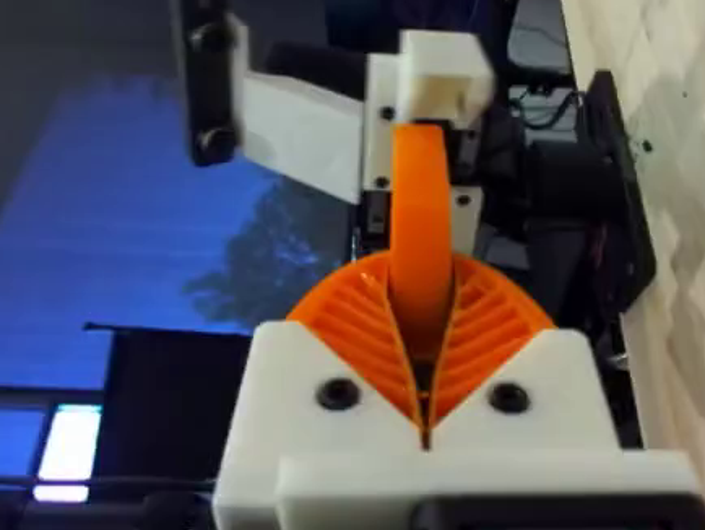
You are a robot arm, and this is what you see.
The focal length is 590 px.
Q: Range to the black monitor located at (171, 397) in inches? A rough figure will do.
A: 63
